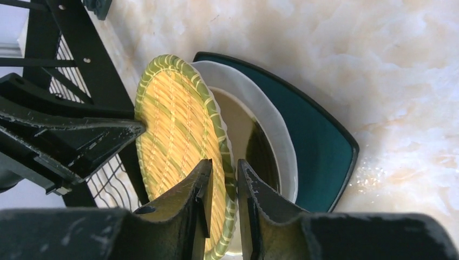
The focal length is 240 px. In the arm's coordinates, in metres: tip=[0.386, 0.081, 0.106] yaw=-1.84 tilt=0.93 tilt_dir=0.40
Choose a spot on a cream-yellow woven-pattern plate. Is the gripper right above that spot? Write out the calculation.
Cream-yellow woven-pattern plate: pixel (184, 138)
Going straight down, the gripper lands at: (223, 163)
Offset right in the picture: about -0.066 m
Offset up in the picture: about 0.003 m
Picture right, in the arm's axes = (cos(yaw), sin(yaw)) = (cos(-1.84), sin(-1.84)) = (-0.266, -0.964)
Picture up, in the arm's axes = (-sin(yaw), cos(yaw)) = (0.964, -0.266)
Move = offset right * picture right + offset up * picture up = -0.066 * (-0.266, -0.964) + 0.003 * (0.964, -0.266) = (0.020, 0.063) m
Target = tip + move = (0.386, 0.081) + (0.020, 0.063) = (0.406, 0.144) m
Length of the move = sqrt(0.020^2 + 0.063^2) = 0.066 m
Lined up (within 0.02 m)? 0.066 >= 0.02, so no
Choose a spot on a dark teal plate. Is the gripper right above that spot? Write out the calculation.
Dark teal plate: pixel (326, 145)
Going straight down, the gripper lands at: (223, 163)
Offset right in the picture: about 0.043 m
Offset up in the picture: about 0.006 m
Picture right, in the arm's axes = (cos(yaw), sin(yaw)) = (cos(-1.84), sin(-1.84)) = (-0.266, -0.964)
Picture up, in the arm's axes = (-sin(yaw), cos(yaw)) = (0.964, -0.266)
Move = offset right * picture right + offset up * picture up = 0.043 * (-0.266, -0.964) + 0.006 * (0.964, -0.266) = (-0.006, -0.043) m
Target = tip + move = (0.386, 0.081) + (-0.006, -0.043) = (0.380, 0.038) m
Length of the move = sqrt((-0.006)^2 + (-0.043)^2) = 0.043 m
Lined up (within 0.02 m)? 0.043 >= 0.02, so no
